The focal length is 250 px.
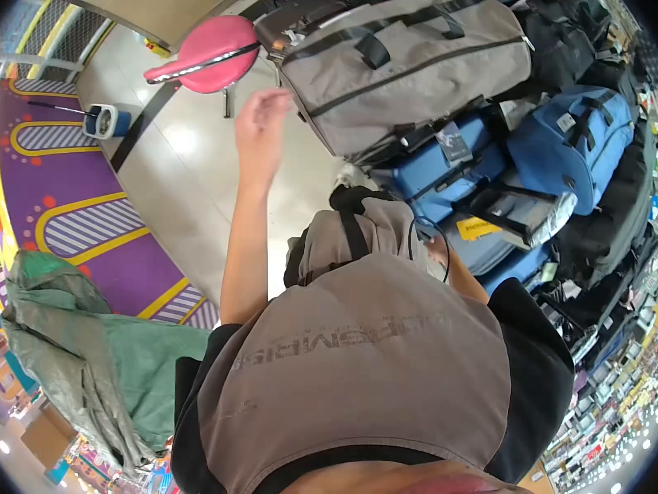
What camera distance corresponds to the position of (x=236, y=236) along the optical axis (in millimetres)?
326

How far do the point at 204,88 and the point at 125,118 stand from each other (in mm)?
1306

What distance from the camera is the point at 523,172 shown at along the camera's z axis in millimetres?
709

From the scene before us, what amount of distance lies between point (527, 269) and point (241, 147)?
46.43 inches

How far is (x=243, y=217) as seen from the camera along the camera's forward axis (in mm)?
317

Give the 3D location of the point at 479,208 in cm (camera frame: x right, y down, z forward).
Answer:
(52.8, -13.3, 77.1)

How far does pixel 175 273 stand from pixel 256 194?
1713mm

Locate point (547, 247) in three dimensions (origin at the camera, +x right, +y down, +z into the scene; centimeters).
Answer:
(100.5, 0.6, 84.4)

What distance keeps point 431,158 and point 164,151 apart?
5.331 feet

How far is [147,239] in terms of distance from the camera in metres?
1.382

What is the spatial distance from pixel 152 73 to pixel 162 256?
1296 millimetres

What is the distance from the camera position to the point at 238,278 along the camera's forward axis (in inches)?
13.47

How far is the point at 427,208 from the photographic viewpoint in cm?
79.8

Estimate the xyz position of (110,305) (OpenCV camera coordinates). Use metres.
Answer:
(-1.077, 0.291, 0.880)

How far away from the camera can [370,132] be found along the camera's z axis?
46.6cm

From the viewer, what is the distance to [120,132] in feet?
4.190

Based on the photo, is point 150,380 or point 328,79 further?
point 150,380

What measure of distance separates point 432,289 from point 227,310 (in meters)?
0.288

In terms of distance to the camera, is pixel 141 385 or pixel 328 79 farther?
pixel 141 385

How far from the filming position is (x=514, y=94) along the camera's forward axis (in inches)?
23.58
